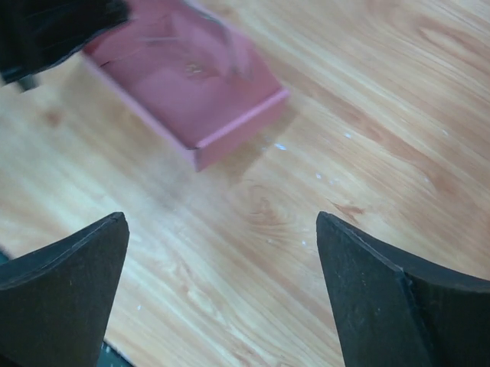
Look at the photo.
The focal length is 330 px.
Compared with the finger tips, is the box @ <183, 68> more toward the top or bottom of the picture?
Top.
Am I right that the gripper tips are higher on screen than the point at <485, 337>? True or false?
True.
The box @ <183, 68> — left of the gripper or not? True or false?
True.
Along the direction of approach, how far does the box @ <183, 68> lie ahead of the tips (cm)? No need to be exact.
16 cm.
